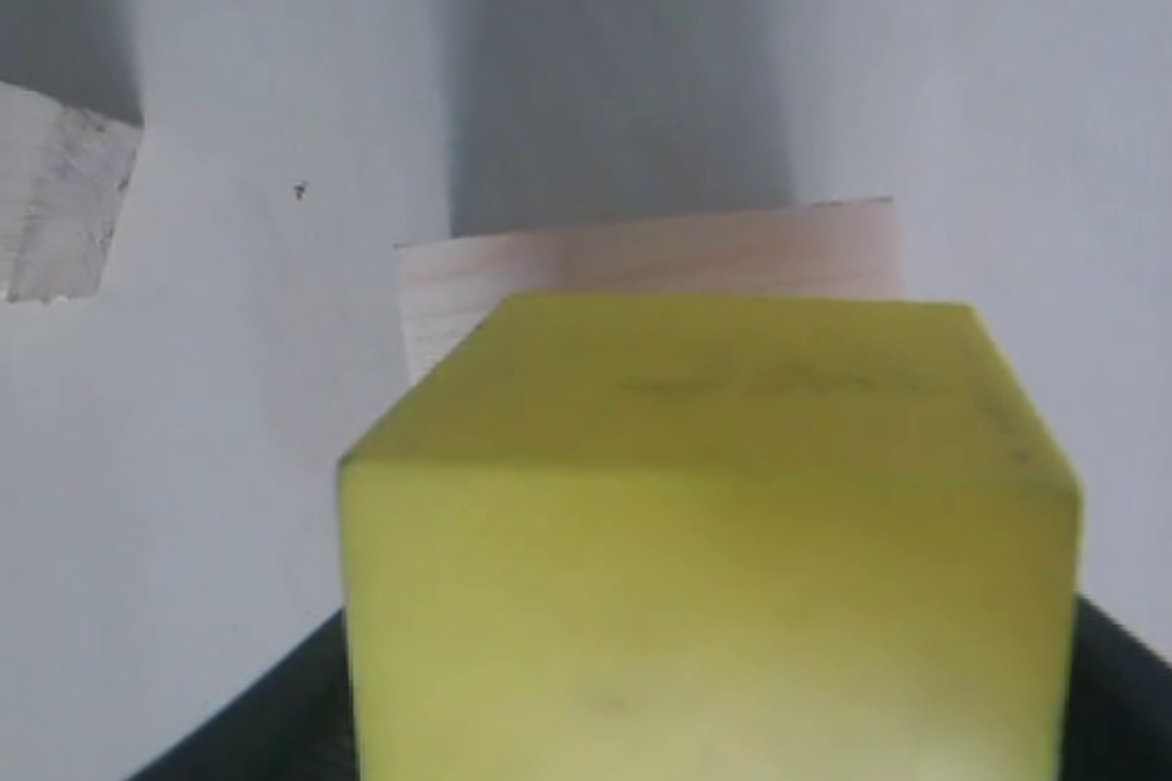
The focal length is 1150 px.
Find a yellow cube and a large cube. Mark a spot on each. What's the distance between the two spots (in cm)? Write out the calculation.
Yellow cube: at (698, 543), depth ≈ 8.0 cm
Large cube: at (709, 634), depth ≈ 8.1 cm
Difference across the image ≈ 0.7 cm
Depth difference = 8.1 - 8.0 = 0.1 cm
Total distance = √(difference across the image² + depth difference²) = √(0.7² + 0.1²) = 0.7 cm
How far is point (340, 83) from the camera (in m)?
0.253
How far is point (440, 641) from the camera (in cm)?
8.3
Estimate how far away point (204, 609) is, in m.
0.257
